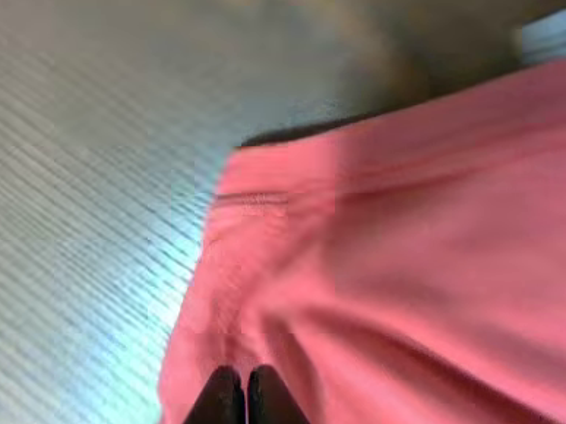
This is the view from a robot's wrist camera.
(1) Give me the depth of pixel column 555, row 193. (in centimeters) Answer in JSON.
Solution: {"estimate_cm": 15.0}
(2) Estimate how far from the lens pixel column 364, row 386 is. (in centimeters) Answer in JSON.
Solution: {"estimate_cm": 16.4}
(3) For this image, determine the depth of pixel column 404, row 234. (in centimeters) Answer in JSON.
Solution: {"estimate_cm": 15.6}
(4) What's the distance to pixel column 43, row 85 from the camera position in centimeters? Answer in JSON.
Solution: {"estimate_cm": 16.5}
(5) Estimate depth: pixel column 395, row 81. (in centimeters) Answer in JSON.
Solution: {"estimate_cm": 15.2}
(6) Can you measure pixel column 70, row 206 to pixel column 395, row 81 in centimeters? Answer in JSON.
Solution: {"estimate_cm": 12.2}
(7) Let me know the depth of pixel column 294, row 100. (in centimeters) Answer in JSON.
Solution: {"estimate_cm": 15.6}
